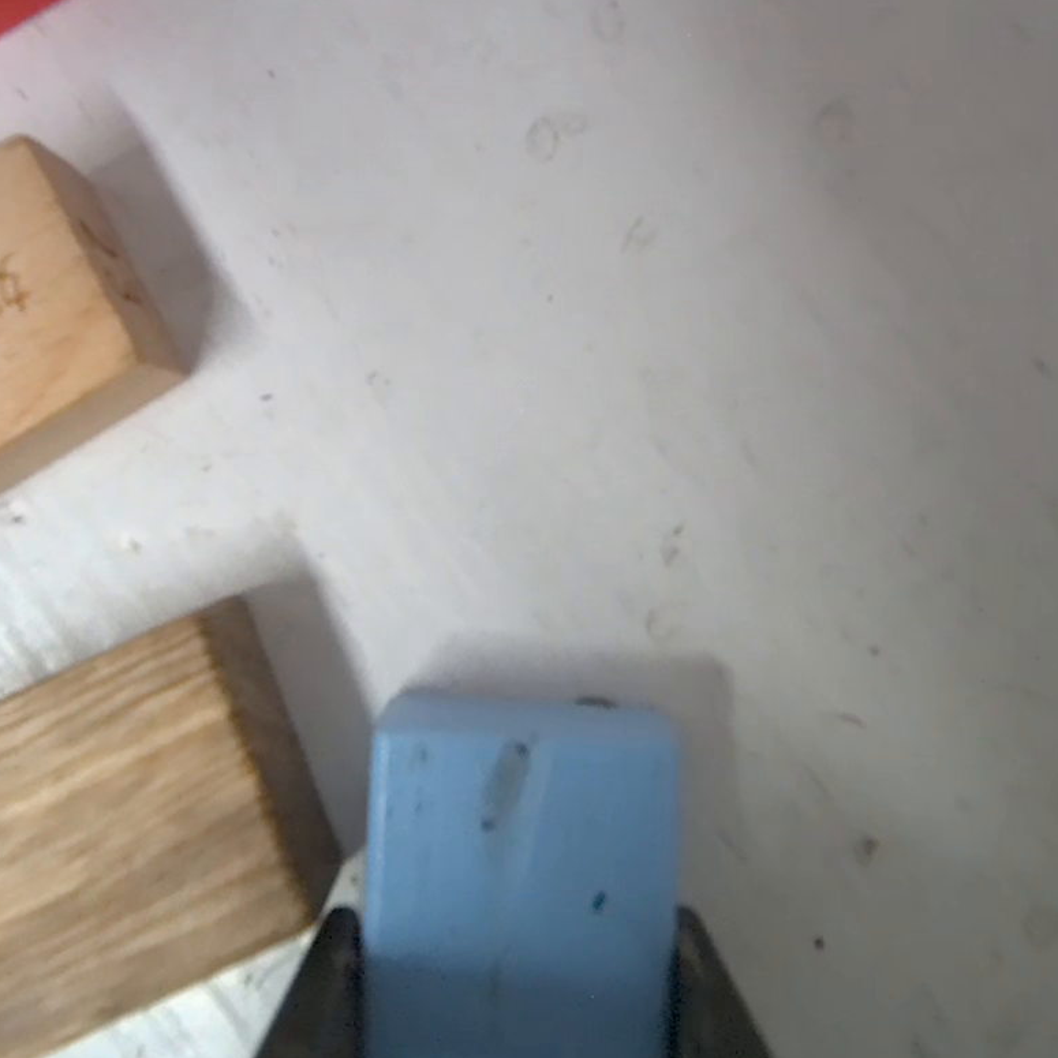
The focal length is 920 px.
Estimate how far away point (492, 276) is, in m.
0.10
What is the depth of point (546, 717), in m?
0.09
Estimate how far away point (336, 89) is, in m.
0.10
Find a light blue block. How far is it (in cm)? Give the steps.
Pixel: (522, 877)
Edge pixels: (365, 977), (669, 988)
Apparent size = sqrt((669 - 365)^2 + (988 - 977)^2) = 304 px
Real size ≈ 2.8 cm
Distance = focal length * real size / apparent size = 920 * 2.8 / 304 = 8.5 cm
